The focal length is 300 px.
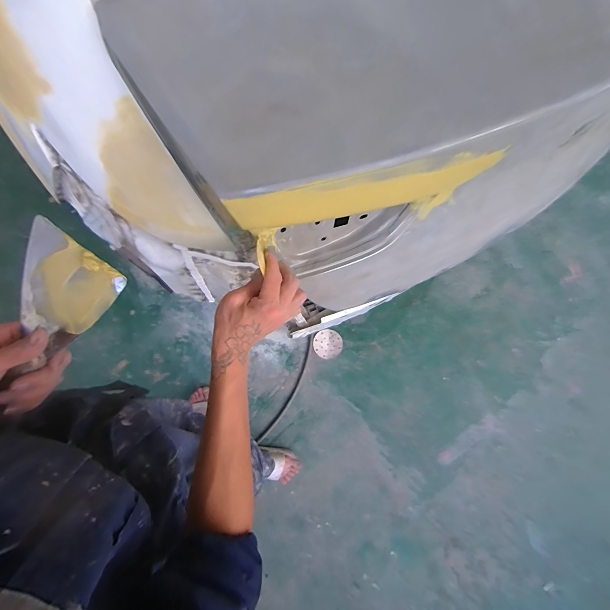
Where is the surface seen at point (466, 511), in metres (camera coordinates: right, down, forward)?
(0.680, 0.865, 1.244)

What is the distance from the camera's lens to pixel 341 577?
1.12 m

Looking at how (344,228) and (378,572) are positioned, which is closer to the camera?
(344,228)

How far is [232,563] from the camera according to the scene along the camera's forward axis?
289 mm

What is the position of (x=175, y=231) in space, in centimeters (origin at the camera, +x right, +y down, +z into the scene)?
(-18.5, -10.4, 42.3)

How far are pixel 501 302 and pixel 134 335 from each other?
5.867 ft

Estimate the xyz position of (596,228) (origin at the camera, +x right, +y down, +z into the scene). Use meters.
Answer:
(1.678, -0.440, 1.703)

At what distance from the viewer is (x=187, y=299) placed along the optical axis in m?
1.36

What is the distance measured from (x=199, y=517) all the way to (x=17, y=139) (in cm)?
80.0

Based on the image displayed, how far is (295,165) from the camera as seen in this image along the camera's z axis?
12.64 inches

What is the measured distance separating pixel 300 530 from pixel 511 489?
2.898ft

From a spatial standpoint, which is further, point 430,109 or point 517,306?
point 517,306

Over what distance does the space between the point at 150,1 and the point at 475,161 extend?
0.46 meters

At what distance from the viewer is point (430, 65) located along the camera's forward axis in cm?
35.4

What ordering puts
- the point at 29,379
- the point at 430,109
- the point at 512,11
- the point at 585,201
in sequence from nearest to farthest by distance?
1. the point at 29,379
2. the point at 430,109
3. the point at 512,11
4. the point at 585,201

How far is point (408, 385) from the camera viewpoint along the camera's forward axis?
1374 mm

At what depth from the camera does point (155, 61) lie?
0.36m

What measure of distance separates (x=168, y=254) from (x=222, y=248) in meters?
0.25

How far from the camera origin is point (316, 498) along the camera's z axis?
1.21m

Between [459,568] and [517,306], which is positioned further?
[517,306]

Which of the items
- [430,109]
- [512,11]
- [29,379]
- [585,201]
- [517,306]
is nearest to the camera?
[29,379]

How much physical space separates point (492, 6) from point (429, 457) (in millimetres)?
1401

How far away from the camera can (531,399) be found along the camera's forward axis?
4.477 ft
